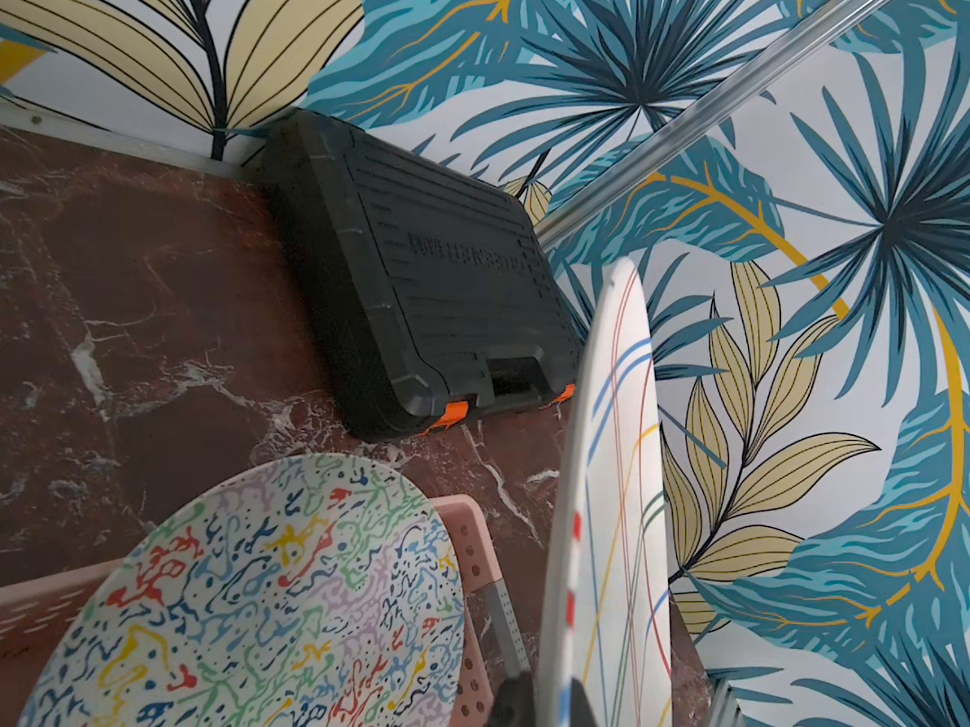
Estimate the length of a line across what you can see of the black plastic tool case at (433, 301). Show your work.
True size ≈ 27.2 cm
Edge pixels: (377, 138), (473, 415)
Apparent size = √((473 - 377)² + (415 - 138)²) = 293 px
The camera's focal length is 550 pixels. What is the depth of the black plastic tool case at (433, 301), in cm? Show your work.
Depth = focal length × true size / apparent size = 550 × 27.2 / 293 = 51.1 cm
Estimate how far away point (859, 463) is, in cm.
73.2
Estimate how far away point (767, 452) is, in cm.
79.2
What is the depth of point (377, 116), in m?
0.540
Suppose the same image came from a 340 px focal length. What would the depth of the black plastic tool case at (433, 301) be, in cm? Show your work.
Depth = focal length × true size / apparent size = 340 × 27.2 / 293 = 31.6 cm
